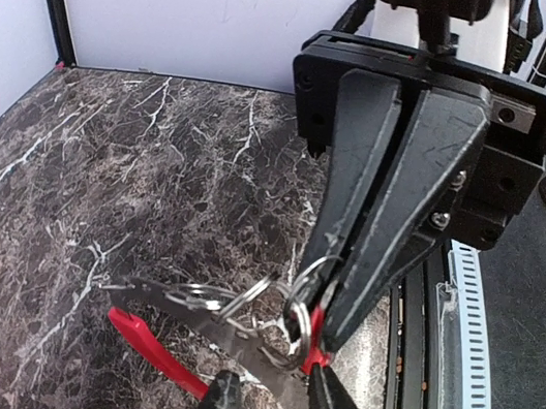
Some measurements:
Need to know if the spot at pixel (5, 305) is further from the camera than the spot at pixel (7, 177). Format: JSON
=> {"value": false}
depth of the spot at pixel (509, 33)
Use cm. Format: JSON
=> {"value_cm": 16.3}
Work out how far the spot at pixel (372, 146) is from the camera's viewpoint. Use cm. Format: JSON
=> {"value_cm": 9.4}
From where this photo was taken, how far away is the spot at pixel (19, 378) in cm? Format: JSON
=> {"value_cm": 26.6}
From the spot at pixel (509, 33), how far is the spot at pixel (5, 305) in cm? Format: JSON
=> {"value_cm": 51.9}
